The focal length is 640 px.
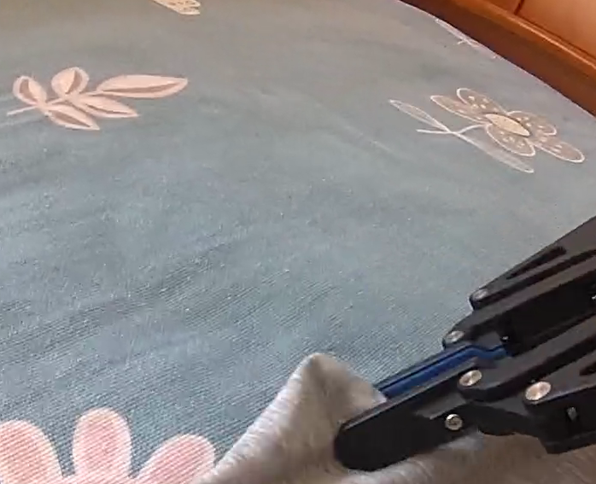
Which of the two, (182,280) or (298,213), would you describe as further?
(298,213)

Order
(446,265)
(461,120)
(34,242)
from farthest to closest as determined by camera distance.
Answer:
(461,120) → (446,265) → (34,242)

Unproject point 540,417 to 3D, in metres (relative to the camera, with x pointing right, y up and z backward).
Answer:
(0.058, -0.041, -0.140)

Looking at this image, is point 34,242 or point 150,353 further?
point 34,242

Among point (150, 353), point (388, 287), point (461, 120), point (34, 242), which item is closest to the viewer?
point (150, 353)

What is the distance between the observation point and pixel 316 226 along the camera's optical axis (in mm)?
307

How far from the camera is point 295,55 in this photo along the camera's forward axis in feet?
1.764

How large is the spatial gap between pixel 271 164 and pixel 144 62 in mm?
145

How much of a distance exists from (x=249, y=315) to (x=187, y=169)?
106mm

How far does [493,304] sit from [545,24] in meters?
0.783

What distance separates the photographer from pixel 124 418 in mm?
182

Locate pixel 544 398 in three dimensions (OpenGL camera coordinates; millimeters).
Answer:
(58, -36, -140)

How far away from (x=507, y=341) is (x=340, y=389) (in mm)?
61

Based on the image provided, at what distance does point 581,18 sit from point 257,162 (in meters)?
0.694

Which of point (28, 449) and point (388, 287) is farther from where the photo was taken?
point (388, 287)

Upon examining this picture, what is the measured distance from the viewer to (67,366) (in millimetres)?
193

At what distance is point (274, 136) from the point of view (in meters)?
0.377

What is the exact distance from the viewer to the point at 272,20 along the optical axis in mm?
620

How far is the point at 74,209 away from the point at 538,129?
1.653ft

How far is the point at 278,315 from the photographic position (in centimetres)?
24.4

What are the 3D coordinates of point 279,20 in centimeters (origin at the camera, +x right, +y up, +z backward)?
(-2.2, 23.1, -63.0)

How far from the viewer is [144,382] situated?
19.7cm

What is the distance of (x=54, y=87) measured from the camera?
0.354 meters
